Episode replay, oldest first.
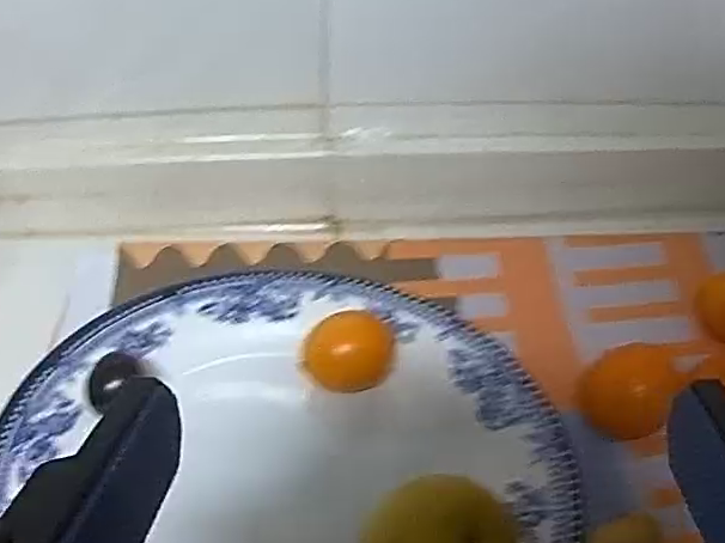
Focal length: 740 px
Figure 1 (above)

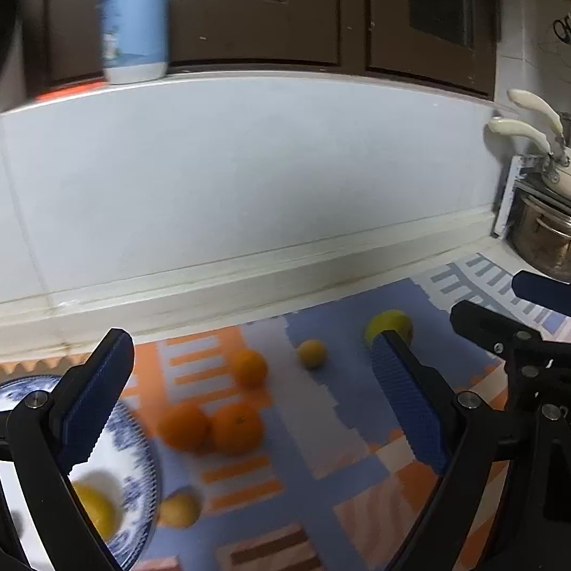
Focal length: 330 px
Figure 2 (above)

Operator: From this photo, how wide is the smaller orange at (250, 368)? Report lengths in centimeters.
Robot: About 3.1 cm
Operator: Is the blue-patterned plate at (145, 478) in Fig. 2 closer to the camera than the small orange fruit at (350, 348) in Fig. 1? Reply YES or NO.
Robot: YES
